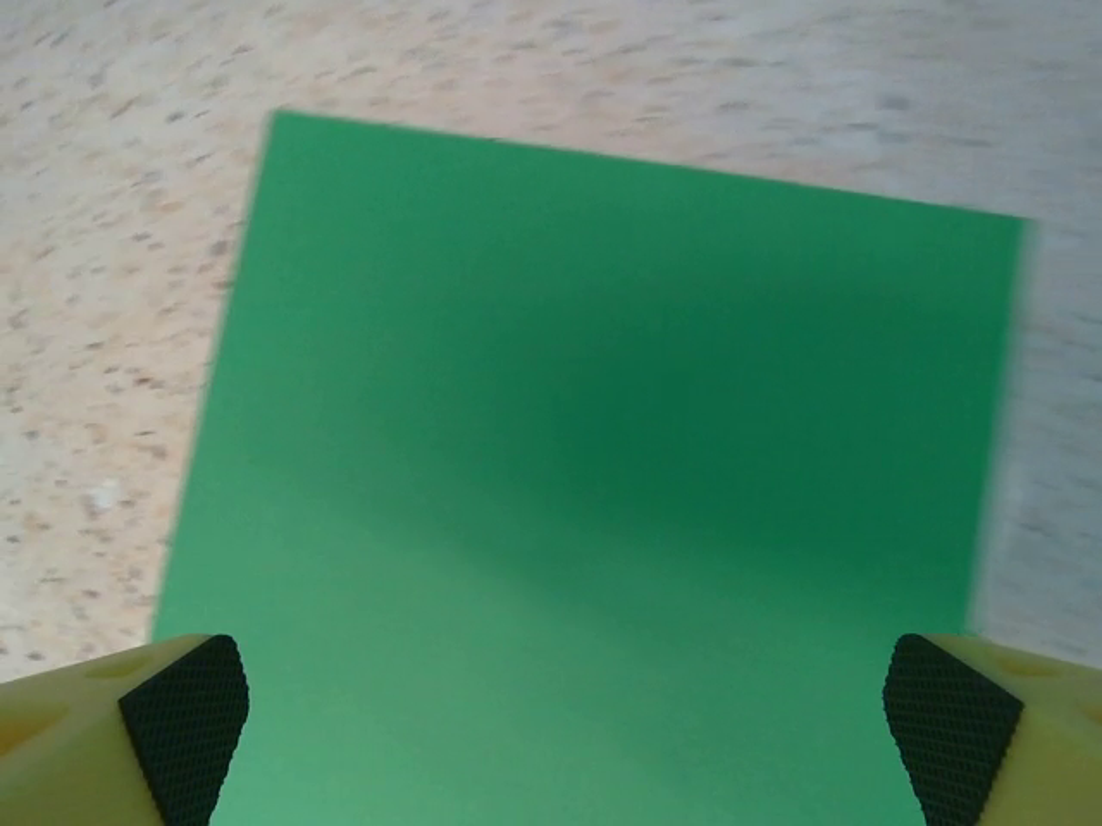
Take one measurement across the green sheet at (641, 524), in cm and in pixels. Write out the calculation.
True span ≈ 18.6 cm
Edge pixels: (194, 458), (970, 573)
Span in pixels = √((970 − 194)² + (573 − 458)²) = 784 px
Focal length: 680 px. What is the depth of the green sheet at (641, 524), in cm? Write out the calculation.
Distance = focal length × true span ÷ span in pixels = 680 × 18.6 ÷ 784 = 16.1 cm
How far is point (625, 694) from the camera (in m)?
0.154
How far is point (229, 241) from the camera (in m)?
0.172
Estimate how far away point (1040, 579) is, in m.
0.149
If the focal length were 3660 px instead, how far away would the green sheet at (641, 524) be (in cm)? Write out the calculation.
Distance = focal length × true span ÷ span in pixels = 3660 × 18.6 ÷ 784 = 86.8 cm
